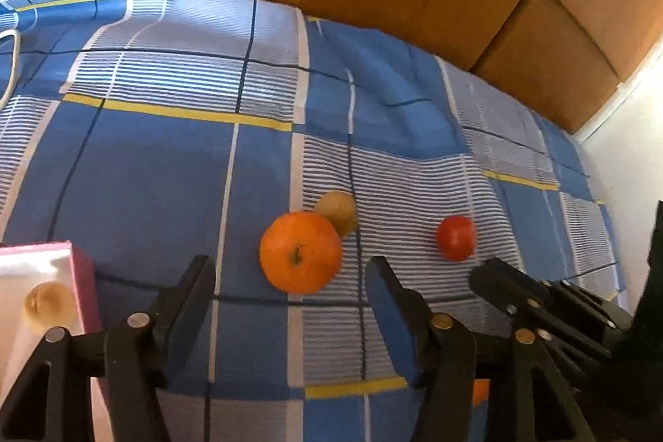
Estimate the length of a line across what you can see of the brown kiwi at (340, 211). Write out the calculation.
True size ≈ 2.4 cm
Endpoints: (323, 194), (356, 226)
Size in pixels = sqrt((356 - 323)^2 + (226 - 194)^2) = 46 px
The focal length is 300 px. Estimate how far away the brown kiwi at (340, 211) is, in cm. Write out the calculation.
Distance = focal length * true size / size in pixels = 300 * 2.4 / 46 = 15.7 cm
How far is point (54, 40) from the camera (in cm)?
18.1
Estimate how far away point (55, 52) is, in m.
0.174
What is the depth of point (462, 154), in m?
0.201
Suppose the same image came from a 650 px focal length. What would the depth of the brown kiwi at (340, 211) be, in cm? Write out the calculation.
Distance = focal length * true size / size in pixels = 650 * 2.4 / 46 = 33.9 cm
